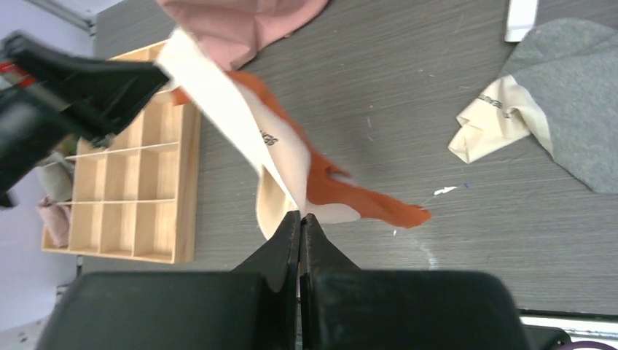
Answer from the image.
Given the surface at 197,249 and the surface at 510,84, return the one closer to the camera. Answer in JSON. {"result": "surface at 510,84"}
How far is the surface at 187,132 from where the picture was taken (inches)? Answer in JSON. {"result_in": 23.7}
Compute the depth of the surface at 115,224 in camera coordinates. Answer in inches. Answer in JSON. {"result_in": 26.7}
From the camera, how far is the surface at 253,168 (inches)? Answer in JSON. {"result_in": 22.3}
